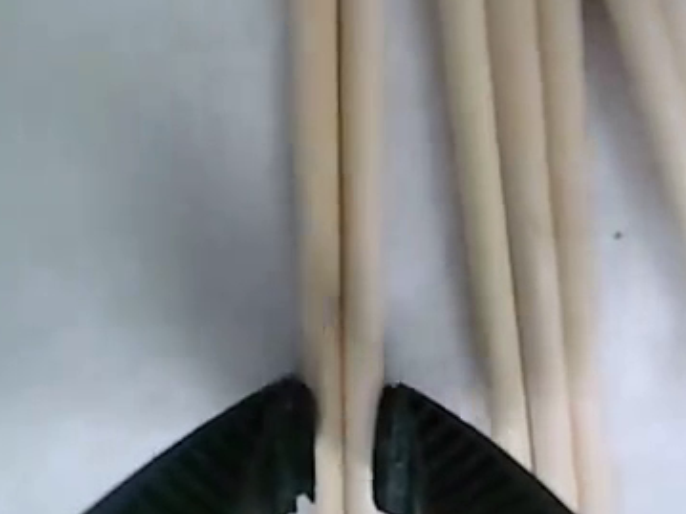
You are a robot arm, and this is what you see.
Estimate the real-world distance between the spot at pixel <644, 192> and the spot at pixel <478, 184>. [cm]
Answer: 2.7
If I'm looking through this camera, how far away is the spot at pixel <457, 159> (cm)?
Answer: 13.4
At what distance from the camera does the spot at pixel <621, 404> appear (cm)?
Answer: 14.4
Report the depth value at the spot at pixel <644, 192>. [cm]
Answer: 13.5
What depth would a depth sensor at the camera report for the spot at pixel <270, 10> (cm)?
Answer: 13.3
